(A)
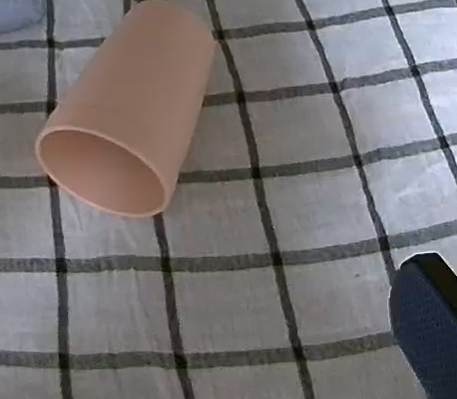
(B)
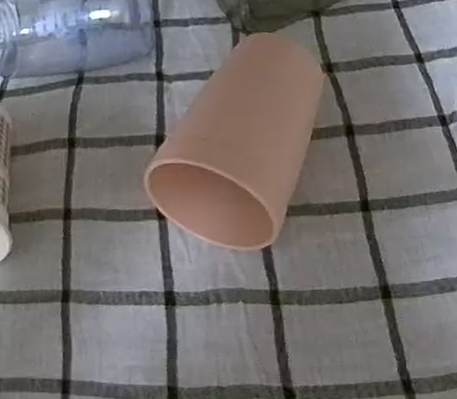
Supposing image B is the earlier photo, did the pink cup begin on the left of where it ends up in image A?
no
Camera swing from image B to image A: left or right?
right
